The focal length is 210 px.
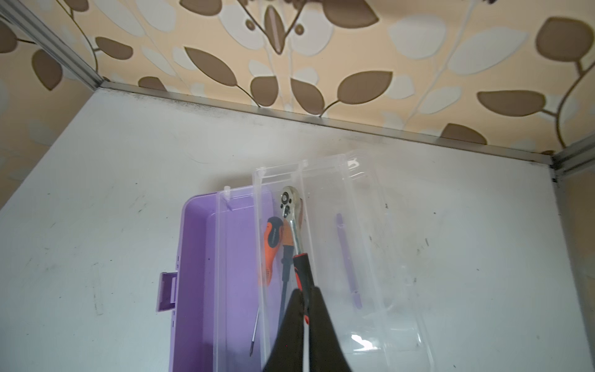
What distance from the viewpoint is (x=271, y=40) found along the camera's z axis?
0.380 meters

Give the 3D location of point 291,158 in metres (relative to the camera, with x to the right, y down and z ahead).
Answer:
(-0.028, -0.047, 0.458)

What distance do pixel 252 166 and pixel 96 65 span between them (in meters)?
0.548

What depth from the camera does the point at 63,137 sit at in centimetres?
52.3

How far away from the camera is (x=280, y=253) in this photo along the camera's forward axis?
28.1cm

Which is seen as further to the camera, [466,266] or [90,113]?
[90,113]

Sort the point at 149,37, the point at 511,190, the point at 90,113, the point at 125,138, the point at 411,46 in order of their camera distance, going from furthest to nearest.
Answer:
the point at 90,113 > the point at 125,138 > the point at 149,37 > the point at 511,190 > the point at 411,46

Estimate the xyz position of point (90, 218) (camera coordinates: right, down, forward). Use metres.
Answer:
(-0.447, 0.073, 0.432)

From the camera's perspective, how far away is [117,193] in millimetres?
450

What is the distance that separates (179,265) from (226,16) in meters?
0.395

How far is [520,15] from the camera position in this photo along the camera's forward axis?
0.265 m

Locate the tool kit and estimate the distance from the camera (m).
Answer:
[199,258], 0.368 m

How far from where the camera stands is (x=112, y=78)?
60.6 cm

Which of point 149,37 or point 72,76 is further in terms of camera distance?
point 72,76

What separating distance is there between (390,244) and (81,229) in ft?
2.000

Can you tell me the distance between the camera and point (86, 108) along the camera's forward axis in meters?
0.558

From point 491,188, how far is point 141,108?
823mm

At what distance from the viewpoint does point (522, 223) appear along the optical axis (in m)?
0.373
